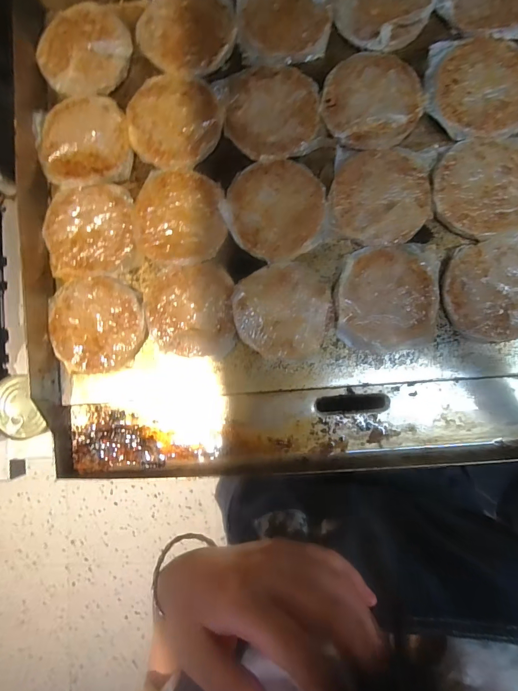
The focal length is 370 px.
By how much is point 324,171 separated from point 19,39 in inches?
14.14

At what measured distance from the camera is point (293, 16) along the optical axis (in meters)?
0.395

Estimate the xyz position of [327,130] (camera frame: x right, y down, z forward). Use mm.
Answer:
(73, -230, 393)

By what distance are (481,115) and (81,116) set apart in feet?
1.403

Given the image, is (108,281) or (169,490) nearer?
(108,281)

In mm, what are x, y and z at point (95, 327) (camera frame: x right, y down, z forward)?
(-181, -20, 405)

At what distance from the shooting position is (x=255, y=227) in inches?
15.42

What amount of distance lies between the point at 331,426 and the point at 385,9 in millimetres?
449

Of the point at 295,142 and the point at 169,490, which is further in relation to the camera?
the point at 169,490

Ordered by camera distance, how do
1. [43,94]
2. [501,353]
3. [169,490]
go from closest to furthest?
1. [501,353]
2. [43,94]
3. [169,490]

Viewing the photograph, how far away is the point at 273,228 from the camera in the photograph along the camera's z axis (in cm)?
39.1

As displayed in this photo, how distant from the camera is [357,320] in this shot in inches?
14.95

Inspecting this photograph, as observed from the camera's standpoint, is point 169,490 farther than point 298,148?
Yes

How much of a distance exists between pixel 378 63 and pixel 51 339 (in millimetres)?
460

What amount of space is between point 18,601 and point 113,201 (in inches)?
70.44

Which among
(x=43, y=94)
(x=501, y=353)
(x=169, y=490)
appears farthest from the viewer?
(x=169, y=490)

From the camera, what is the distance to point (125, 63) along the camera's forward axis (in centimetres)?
41.4

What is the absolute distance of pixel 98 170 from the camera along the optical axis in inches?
16.00

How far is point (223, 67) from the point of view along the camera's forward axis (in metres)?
0.417

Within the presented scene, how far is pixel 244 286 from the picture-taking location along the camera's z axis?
0.386 m

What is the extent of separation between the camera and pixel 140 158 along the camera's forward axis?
40.9 cm

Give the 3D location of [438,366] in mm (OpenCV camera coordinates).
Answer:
(189, 22, 387)

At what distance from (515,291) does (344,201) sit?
0.195 metres
